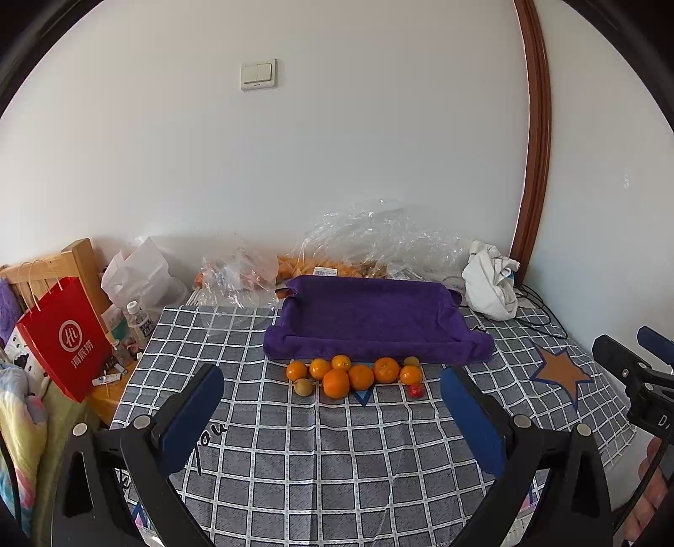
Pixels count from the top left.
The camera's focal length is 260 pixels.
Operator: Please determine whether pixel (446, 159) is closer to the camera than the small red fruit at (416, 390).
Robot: no
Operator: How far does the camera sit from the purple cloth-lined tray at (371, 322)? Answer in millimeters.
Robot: Around 492 millimeters.
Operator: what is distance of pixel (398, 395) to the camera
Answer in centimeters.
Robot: Close to 35 centimeters.
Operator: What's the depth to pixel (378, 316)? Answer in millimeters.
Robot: Around 510 millimeters.
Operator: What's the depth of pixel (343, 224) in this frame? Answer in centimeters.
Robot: Depth: 62 centimeters.
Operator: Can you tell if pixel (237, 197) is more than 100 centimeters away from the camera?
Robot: no
